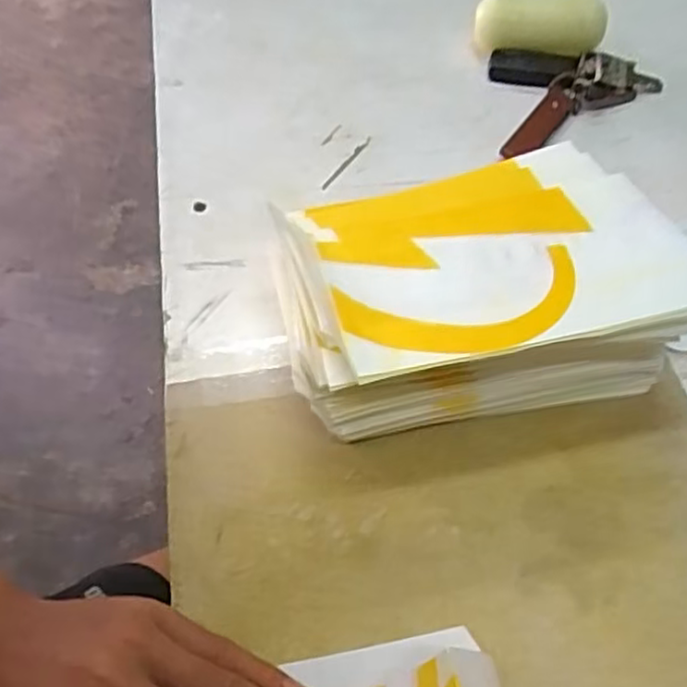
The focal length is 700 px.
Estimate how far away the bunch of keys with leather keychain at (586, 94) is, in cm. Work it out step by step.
Edge pixels: (499, 155), (662, 84)
Physical size: about 13.1 cm
Apparent size = sqrt((662 - 499)^2 + (155 - 84)^2) = 178 px
Distance = focal length * physical size / apparent size = 700 * 13.1 / 178 = 51.5 cm
